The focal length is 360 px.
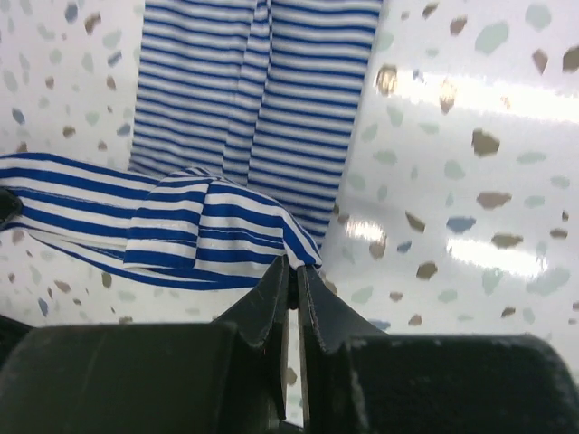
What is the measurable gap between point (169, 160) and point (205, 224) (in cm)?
17.7

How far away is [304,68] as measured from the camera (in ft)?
0.832

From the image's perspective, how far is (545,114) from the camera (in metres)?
0.221

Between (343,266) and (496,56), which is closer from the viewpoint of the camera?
(496,56)

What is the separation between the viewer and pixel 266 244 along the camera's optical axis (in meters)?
0.147

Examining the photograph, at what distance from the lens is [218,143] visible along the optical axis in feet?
0.932

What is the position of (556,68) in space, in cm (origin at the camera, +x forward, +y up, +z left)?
(21.4, 9.4, -15.9)

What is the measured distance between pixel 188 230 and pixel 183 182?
0.023 metres

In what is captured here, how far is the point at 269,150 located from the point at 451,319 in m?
0.190

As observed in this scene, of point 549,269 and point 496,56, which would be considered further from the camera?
point 549,269

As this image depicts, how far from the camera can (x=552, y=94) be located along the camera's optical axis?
0.218 metres

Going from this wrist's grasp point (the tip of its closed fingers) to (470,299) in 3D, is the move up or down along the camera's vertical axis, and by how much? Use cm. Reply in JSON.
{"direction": "down", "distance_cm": 3.9}

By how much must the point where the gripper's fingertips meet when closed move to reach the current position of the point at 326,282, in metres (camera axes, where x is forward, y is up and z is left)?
(0.140, -0.031, -0.025)

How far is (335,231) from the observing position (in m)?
0.277

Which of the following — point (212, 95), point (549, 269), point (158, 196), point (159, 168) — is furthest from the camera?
point (159, 168)

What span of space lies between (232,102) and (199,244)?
162 mm

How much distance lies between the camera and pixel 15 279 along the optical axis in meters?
0.390

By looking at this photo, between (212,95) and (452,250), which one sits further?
(212,95)

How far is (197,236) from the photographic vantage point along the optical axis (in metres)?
0.143

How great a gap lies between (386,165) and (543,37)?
11.8 centimetres

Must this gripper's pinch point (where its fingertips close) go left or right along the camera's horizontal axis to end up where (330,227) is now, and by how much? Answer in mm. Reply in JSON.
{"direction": "right", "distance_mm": 28}

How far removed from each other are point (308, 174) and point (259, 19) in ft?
0.379

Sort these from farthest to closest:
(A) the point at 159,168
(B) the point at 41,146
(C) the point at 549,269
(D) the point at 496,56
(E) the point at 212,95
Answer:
(B) the point at 41,146 > (A) the point at 159,168 > (E) the point at 212,95 > (C) the point at 549,269 > (D) the point at 496,56

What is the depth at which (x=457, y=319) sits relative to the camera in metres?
0.268

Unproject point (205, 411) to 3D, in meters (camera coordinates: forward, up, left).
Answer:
(0.029, -0.016, 0.007)

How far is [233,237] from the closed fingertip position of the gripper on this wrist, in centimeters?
2.7

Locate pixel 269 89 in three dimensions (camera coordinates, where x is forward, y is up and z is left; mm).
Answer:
(263, 99, 21)
